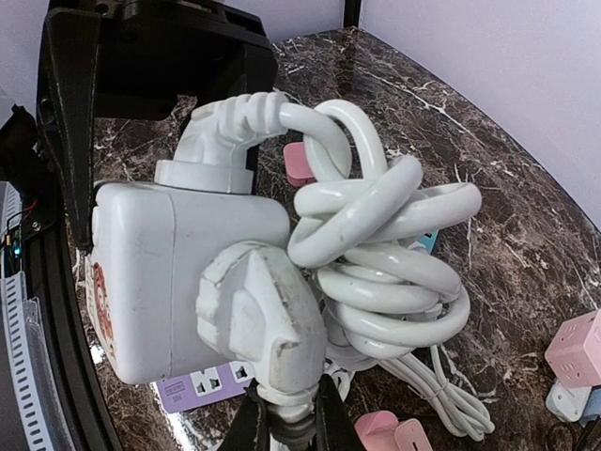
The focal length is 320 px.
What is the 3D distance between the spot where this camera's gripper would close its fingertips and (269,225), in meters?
0.053

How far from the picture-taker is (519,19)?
35.9 centimetres

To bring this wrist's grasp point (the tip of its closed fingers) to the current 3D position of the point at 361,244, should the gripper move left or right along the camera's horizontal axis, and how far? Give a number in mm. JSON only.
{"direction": "right", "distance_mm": 17}

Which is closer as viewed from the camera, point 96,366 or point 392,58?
point 96,366

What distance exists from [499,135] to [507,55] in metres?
0.148

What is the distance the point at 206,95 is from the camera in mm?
144

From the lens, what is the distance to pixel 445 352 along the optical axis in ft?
0.943

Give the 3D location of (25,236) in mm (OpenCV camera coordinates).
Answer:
(-382, 15, 353)

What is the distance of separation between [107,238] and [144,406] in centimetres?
27.2

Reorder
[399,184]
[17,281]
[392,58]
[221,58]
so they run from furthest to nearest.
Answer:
[392,58]
[17,281]
[221,58]
[399,184]

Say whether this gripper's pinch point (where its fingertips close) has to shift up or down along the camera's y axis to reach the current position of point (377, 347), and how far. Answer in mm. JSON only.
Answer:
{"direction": "up", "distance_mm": 18}

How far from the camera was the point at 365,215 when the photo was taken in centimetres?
7.2

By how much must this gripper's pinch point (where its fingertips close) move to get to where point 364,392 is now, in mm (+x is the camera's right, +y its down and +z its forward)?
(69, 105, 178)

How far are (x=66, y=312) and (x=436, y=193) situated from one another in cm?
39.7

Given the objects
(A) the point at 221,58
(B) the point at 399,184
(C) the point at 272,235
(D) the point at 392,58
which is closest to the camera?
(B) the point at 399,184

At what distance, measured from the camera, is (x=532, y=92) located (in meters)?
0.409

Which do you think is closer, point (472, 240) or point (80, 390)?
point (80, 390)

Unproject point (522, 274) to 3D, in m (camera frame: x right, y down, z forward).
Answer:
(0.290, 0.061, 0.330)

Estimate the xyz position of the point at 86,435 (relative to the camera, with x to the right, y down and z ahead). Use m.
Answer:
(-0.210, 0.214, 0.235)

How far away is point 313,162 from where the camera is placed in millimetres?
94

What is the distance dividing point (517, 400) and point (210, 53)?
0.402 m

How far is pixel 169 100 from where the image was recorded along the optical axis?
145 mm

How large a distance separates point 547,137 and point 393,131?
29.2 centimetres

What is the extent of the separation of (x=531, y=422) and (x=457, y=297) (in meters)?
0.319

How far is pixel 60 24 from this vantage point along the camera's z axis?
0.229ft

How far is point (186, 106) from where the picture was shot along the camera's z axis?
50.1cm

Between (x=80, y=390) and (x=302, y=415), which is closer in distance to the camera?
(x=302, y=415)
